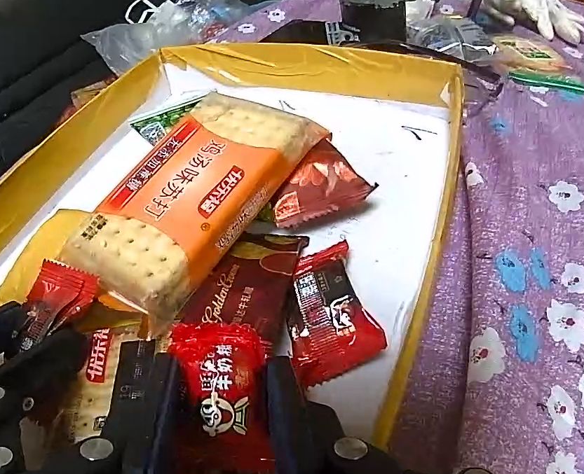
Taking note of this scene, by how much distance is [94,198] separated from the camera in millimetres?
247

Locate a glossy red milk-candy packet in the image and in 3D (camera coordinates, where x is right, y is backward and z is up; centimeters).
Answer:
[224,391], at (-1.7, -10.7, -4.1)

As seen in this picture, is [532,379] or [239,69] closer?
[532,379]

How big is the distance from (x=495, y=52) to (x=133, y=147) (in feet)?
0.954

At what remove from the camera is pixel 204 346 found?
0.373ft

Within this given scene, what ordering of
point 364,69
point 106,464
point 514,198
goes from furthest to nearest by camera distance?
point 364,69, point 514,198, point 106,464

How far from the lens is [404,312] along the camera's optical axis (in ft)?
0.563

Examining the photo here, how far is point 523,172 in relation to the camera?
21.8 cm

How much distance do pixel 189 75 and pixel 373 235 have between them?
0.685 feet

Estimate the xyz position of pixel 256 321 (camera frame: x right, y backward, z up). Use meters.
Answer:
(-0.012, -0.149, -0.029)

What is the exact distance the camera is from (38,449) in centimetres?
13.0

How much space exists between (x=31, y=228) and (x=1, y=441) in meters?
0.180

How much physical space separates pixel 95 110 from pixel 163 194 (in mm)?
145

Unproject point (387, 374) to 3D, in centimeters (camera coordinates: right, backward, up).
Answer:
(3.7, -15.3, -5.0)

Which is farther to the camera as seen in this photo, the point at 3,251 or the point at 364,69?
the point at 364,69

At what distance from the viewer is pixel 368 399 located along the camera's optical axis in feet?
0.481

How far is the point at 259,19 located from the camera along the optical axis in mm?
420

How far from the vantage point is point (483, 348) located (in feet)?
0.438
